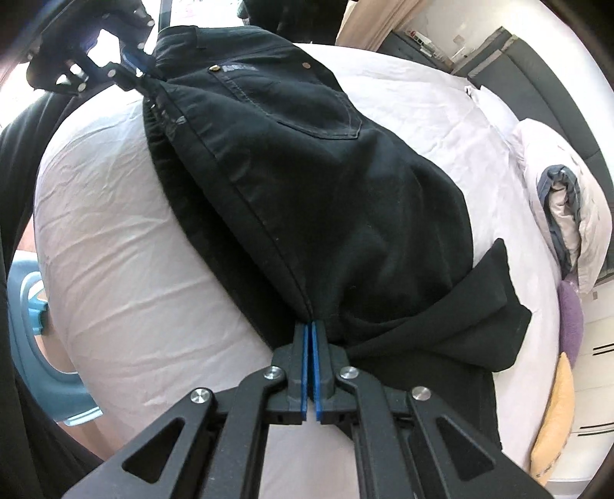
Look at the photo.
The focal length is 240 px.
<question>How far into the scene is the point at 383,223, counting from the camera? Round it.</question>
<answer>7 in.</answer>
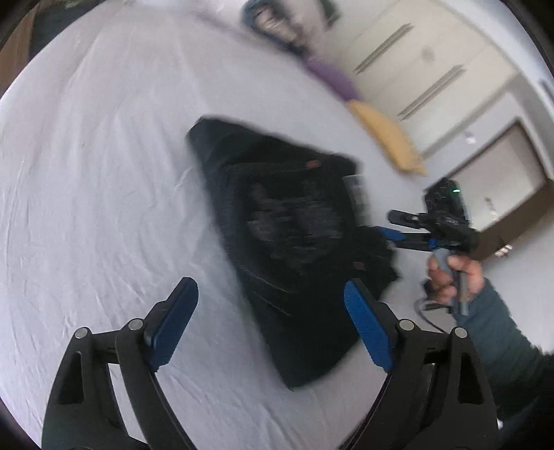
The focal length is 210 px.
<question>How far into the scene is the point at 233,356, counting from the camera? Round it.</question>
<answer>5 in.</answer>
